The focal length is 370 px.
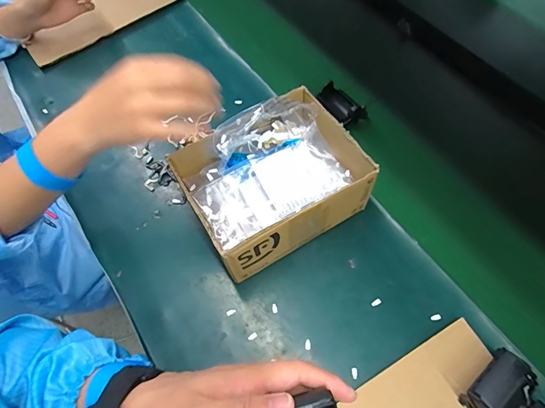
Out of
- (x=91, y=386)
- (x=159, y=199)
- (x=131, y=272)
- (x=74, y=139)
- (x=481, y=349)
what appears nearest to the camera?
(x=91, y=386)

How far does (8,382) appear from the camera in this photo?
0.314m

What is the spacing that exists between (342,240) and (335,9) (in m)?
1.081

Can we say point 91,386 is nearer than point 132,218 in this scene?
Yes

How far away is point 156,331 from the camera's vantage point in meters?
0.430

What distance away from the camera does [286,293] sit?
447mm

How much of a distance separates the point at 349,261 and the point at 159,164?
0.301 meters

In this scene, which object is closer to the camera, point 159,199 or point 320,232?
point 320,232

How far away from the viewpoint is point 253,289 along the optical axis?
0.451m

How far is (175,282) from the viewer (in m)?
0.456

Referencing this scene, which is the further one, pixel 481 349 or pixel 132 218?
pixel 132 218

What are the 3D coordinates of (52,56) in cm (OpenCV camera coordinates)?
(-38.4, -25.8, 64.4)

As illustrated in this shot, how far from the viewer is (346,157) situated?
1.476ft

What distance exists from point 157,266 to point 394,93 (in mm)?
556

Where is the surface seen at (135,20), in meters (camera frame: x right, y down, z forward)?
(-0.255, -0.342, 0.685)

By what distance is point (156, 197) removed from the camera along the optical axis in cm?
51.5

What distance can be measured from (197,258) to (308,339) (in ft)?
0.552

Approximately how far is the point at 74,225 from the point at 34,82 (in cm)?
25.7

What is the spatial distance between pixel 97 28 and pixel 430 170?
0.629 meters

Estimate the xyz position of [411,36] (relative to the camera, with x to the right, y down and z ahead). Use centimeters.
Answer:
(25.8, -31.1, 68.4)

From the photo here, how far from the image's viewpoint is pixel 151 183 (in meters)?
0.522

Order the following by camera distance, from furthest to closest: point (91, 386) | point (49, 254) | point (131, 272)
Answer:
point (49, 254), point (131, 272), point (91, 386)

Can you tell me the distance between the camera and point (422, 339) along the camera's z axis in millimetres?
416
